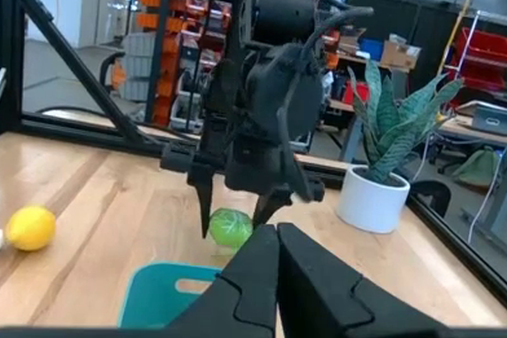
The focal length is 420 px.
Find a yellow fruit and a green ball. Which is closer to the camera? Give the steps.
Yellow fruit: pixel (31, 224), depth ≈ 37.8 cm
Green ball: pixel (229, 223), depth ≈ 44.9 cm
Compare the depths: 37.8 < 44.9
Answer: yellow fruit
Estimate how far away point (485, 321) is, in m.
0.434
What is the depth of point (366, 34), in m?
3.595
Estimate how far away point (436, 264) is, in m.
0.530
